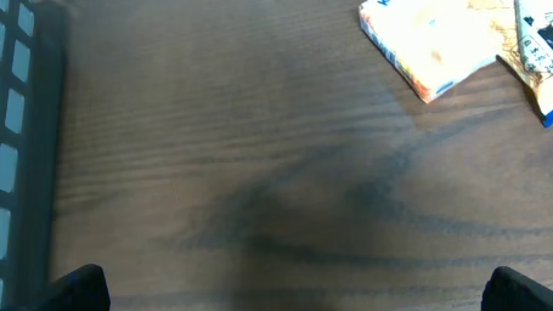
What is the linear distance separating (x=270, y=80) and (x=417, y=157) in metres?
0.108

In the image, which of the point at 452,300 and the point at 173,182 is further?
the point at 173,182

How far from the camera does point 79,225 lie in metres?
0.258

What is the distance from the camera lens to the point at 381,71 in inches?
9.95

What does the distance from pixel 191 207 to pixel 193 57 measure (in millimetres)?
110

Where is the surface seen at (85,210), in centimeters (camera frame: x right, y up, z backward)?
(-12.4, -3.6, -26.1)

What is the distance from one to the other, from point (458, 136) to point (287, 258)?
0.123 meters

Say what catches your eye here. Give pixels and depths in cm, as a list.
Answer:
- orange box [434, 33]: 22.5 cm

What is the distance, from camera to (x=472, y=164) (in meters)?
0.221

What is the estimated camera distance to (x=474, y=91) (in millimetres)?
235

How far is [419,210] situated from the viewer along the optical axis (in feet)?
0.718

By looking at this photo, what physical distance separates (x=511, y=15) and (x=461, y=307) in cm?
16.4

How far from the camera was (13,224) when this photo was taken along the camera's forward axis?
0.224 meters

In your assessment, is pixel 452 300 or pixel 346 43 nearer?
pixel 452 300

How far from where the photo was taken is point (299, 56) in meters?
0.269

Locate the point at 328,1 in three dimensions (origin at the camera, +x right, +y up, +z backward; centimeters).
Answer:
(3.8, 11.0, -27.9)

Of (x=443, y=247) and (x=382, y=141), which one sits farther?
(x=382, y=141)

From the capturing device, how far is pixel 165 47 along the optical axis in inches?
11.58
